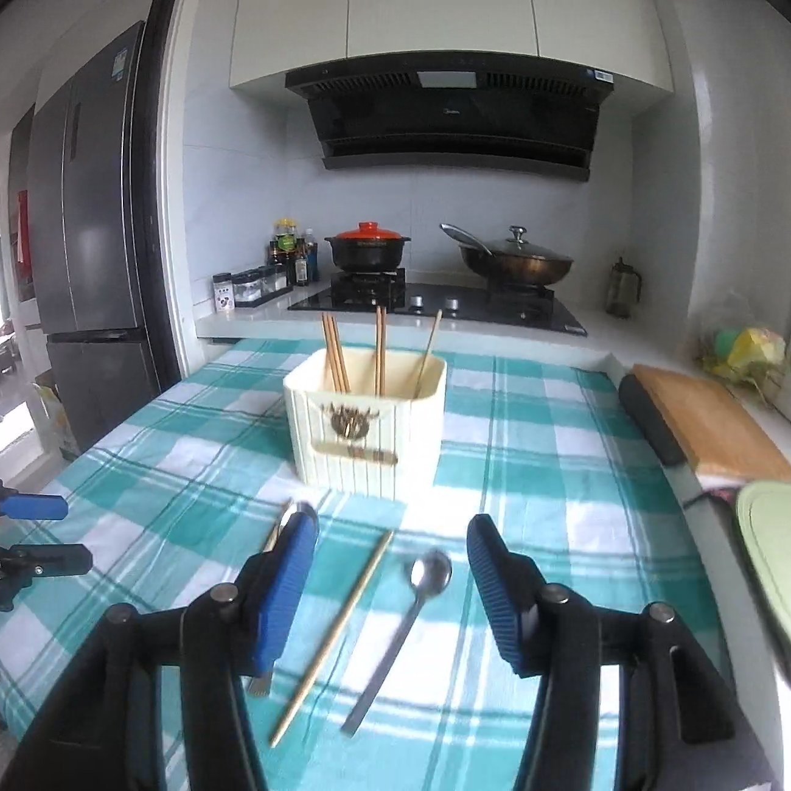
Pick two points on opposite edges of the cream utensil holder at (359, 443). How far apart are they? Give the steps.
Real size ≈ 18.0 cm
Opposite edges: (356, 493), (367, 348)
Size in the image = √((367 − 356)² + (493 − 348)²) = 145 px
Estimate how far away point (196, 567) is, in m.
0.314
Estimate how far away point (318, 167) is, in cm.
114.2
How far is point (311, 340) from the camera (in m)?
0.848
